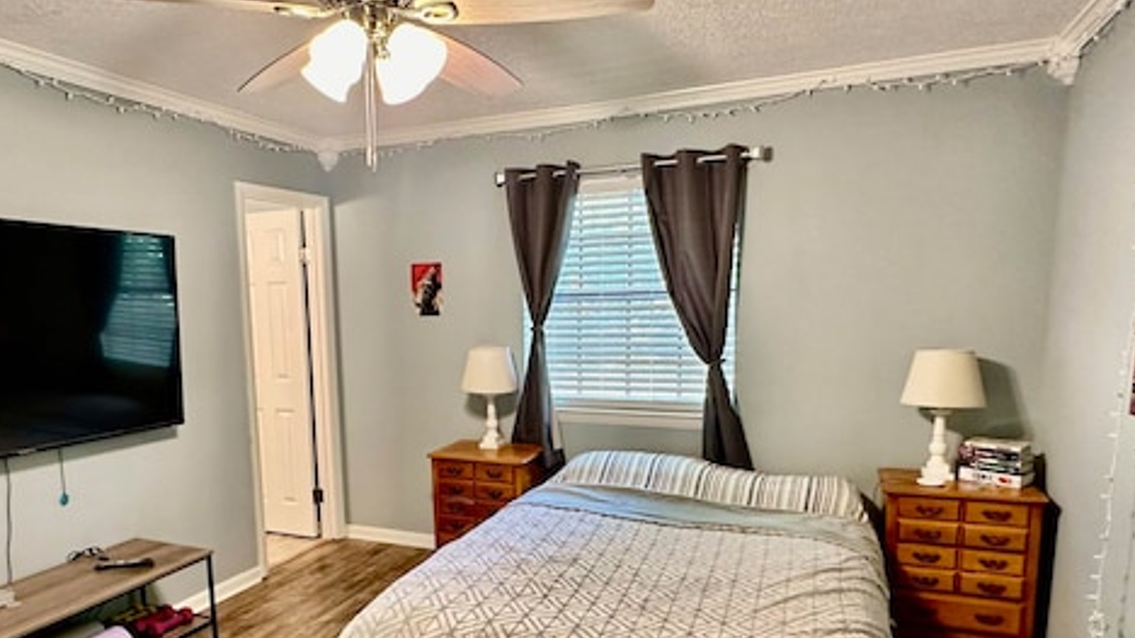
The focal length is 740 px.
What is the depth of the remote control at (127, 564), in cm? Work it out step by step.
Edges: (93, 564), (154, 564)
Actual size across the line of sight ≈ 24.6 cm
Apparent size = 154 - 93 = 61 px
Depth = focal length · actual size / apparent size = 740 · 24.6 / 61 = 298.4 cm
